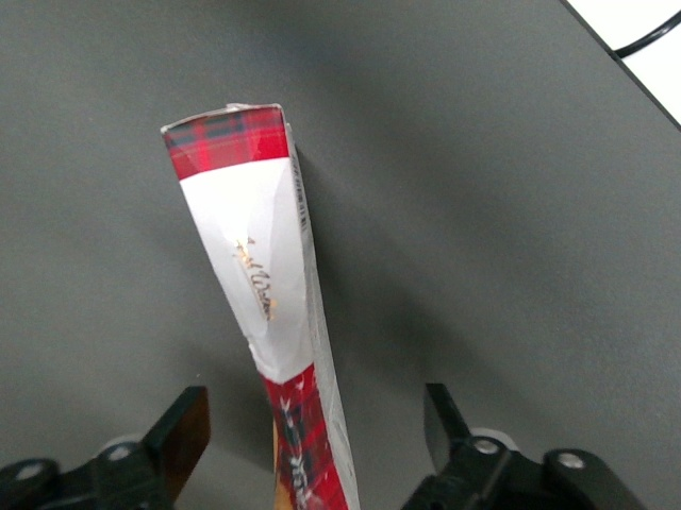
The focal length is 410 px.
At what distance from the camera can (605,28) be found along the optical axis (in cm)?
23.5

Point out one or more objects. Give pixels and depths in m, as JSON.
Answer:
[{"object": "box", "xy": [266, 298], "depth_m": 0.139}]

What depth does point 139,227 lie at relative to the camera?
0.24m

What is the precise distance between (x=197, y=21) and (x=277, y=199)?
0.15m

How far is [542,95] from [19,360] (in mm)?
349

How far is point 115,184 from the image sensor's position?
0.24 m

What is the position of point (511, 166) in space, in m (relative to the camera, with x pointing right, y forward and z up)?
(0.100, 0.245, 0.056)

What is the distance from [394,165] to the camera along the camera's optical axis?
0.24 m

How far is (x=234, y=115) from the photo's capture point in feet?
0.46

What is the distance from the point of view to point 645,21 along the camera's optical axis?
0.772 ft

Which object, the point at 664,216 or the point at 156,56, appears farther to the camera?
the point at 664,216

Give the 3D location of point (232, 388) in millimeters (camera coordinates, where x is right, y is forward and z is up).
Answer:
(-69, 256, -80)

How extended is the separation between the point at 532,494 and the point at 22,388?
0.29 metres

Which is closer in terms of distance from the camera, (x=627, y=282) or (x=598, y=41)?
(x=598, y=41)

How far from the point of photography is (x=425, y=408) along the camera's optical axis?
15.1 centimetres

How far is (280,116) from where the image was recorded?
145mm

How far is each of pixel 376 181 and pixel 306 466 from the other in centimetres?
15.7
